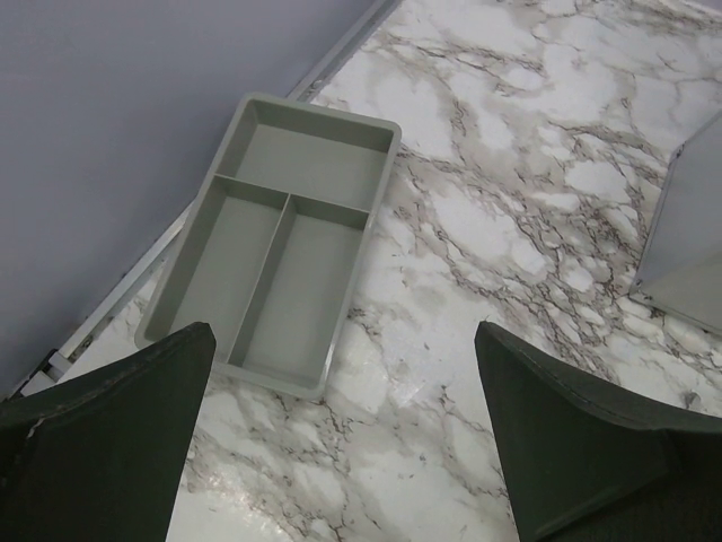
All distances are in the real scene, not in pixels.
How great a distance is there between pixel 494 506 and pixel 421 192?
0.254m

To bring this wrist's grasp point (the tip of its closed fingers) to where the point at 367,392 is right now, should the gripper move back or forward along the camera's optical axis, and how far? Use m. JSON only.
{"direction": "forward", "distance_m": 0.188}

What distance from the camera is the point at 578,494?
0.081 meters

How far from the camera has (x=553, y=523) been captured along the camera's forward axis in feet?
0.300

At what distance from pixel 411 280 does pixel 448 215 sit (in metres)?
0.069

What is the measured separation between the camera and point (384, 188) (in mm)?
355

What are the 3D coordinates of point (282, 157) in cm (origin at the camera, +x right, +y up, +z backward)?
(-7.5, 10.9, -40.3)

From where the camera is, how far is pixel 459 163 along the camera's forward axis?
0.402m

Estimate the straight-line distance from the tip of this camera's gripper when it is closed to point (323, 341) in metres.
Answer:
0.202

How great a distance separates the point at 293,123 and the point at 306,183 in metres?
0.058

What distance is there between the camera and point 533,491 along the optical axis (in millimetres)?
102

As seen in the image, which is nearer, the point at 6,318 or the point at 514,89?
the point at 6,318

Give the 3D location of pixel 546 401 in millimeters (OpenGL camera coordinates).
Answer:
(39, -27, -94)

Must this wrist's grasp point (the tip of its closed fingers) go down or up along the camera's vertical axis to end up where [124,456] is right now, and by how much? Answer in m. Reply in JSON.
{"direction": "down", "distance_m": 0.020}

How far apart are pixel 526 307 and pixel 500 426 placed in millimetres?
250

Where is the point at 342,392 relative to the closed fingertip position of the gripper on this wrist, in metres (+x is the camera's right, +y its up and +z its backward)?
(-0.010, -0.069, -0.188)

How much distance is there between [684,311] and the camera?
0.339m

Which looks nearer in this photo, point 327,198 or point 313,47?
point 327,198

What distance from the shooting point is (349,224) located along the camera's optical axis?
0.374 meters

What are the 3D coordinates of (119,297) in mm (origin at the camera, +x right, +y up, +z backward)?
(-214, -18, -383)

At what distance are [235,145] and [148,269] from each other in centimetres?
13.4

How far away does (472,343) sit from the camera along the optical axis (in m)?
0.348

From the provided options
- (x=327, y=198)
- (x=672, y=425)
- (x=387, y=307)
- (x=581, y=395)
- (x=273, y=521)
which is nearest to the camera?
(x=672, y=425)

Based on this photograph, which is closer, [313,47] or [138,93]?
[138,93]

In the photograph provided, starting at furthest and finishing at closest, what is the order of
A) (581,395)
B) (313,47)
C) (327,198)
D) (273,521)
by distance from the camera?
1. (313,47)
2. (327,198)
3. (273,521)
4. (581,395)

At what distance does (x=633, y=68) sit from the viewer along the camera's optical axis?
43.7 cm

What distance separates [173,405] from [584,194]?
38.3 cm
